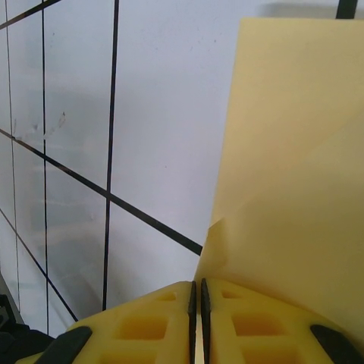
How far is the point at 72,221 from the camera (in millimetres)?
192

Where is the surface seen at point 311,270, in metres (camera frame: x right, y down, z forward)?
(0.030, 0.021, 0.069)

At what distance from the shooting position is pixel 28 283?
0.300 m

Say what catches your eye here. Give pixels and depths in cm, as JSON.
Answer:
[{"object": "paper", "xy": [331, 189], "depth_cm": 6.4}]

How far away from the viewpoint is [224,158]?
89 mm

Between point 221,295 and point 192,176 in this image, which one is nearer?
point 221,295

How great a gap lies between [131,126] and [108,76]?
3.1 cm

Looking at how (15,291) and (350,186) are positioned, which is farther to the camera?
(15,291)

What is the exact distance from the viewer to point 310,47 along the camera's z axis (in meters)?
0.066

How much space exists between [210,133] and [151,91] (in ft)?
0.117

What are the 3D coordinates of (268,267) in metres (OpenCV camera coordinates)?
(0.023, 0.022, 0.078)

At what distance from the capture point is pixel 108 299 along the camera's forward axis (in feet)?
0.533

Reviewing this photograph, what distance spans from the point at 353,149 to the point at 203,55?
0.180 feet

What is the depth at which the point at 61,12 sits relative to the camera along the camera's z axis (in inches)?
6.92

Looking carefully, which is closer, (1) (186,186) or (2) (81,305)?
(1) (186,186)

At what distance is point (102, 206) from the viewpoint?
157 mm

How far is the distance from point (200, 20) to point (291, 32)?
0.035 m

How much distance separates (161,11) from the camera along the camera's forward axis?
107mm
